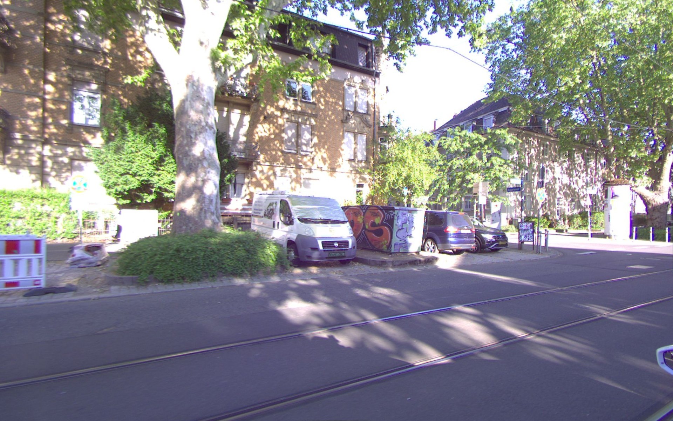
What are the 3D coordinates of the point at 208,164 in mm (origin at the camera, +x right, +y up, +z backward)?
(-3571, 1269, -9423)

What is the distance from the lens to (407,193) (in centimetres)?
2523

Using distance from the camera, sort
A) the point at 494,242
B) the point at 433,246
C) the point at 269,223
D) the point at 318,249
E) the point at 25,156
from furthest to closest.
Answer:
the point at 25,156
the point at 494,242
the point at 433,246
the point at 269,223
the point at 318,249

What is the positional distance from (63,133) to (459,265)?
19.4 m

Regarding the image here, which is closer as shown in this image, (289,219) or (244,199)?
(289,219)

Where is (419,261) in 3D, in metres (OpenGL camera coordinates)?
(2.58, -1.50, -11.16)

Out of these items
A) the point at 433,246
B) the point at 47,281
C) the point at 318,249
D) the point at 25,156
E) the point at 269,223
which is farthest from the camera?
the point at 25,156

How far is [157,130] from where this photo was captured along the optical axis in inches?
613

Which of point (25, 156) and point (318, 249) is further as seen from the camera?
point (25, 156)

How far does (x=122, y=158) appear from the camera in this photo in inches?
581

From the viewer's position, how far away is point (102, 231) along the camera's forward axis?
50.3ft

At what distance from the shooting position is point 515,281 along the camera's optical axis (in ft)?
26.8

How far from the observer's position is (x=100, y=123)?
59.1 ft

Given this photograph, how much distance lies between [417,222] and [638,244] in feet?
49.1

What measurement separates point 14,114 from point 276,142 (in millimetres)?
12933

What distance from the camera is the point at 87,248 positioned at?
9805mm

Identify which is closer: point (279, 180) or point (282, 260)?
point (282, 260)

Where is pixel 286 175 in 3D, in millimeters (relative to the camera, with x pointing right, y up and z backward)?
(-3568, 2485, -23525)

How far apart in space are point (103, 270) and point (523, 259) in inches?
511

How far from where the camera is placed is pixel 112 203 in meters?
15.7

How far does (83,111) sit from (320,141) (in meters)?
13.7

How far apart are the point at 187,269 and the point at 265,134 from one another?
16.1 metres

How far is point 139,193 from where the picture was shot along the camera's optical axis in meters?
16.3
